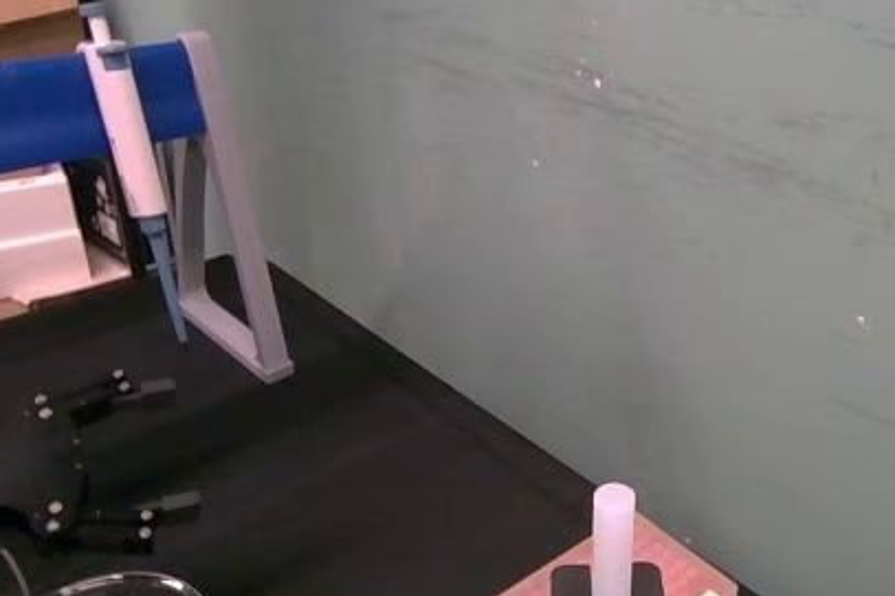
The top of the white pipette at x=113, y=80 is 11.0 in above the work surface.
